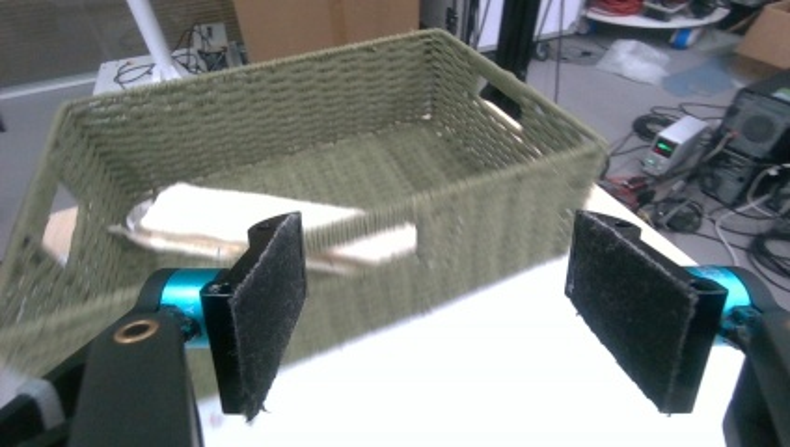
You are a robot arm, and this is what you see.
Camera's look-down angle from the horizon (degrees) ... 44 degrees
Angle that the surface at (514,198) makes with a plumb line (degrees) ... 0 degrees
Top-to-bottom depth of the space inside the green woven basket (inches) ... 4.4 in
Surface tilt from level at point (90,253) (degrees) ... 88 degrees
